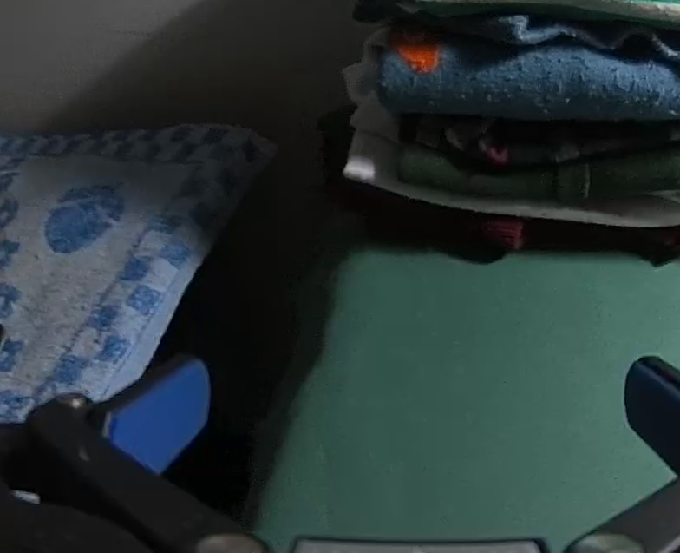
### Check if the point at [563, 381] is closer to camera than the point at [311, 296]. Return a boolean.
true

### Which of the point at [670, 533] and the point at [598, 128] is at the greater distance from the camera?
The point at [598, 128] is farther.

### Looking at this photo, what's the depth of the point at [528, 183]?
Estimated at 33.8 cm.

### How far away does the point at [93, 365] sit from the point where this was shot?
It's about 38.7 cm away.

